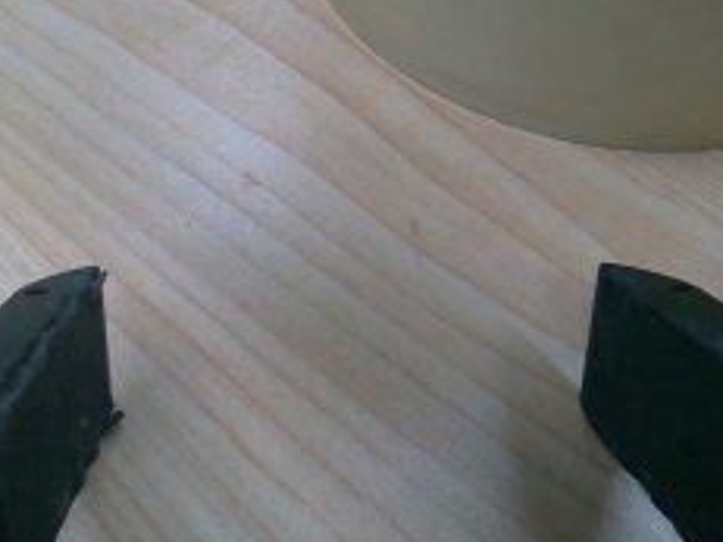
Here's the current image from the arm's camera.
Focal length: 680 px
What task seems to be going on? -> The open gripper is over a wooden surface, perhaps about to pick something up, but the exact task isn't clear.
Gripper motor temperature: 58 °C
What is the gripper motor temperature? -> The gripper motor temperature is 58 °C.
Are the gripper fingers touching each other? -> No, they're apart.
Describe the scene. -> Two dark gripper fingers reach in from the left and right over a light wood-grain surface. Part of a plain beige or olive object with a curved edge shows at the top right. Nothing is held between the fingers.
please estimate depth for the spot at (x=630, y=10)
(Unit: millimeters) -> 107
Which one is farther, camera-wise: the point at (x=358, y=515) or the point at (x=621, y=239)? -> point at (x=621, y=239)
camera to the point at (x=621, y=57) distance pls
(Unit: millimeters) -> 115
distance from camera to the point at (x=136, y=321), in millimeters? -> 107
